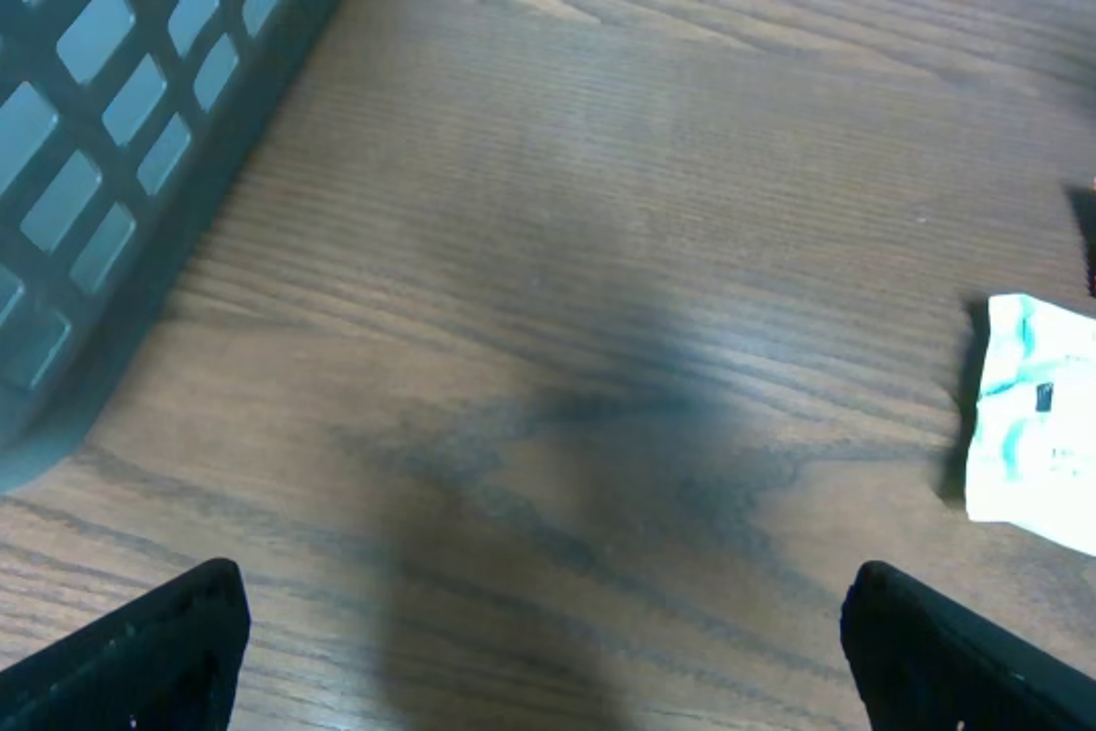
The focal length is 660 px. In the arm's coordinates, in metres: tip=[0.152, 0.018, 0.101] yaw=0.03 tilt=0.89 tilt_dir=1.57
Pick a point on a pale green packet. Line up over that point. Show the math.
Pale green packet: pixel (1074, 476)
Spot straight below the gripper: (519, 639)
Gap right in the picture ≈ 0.176 m
Gap up in the picture ≈ 0.048 m
Picture right, in the arm's axes = (cos(yaw), sin(yaw)) = (cos(0.03), sin(0.03)) = (1.000, 0.030)
Picture up, in the arm's axes = (-sin(yaw), cos(yaw)) = (-0.030, 1.000)
Move = gap right × picture right + gap up × picture up = 0.176 × (1.000, 0.030) + 0.048 × (-0.030, 1.000) = (0.175, 0.053) m
New position = tip + move = (0.152, 0.018) + (0.175, 0.053) = (0.327, 0.071) m
Distance to move = √(0.175² + 0.053²) = 0.183 m
Lined up already (within 0.02 m)? 0.183 ≥ 0.02, so no
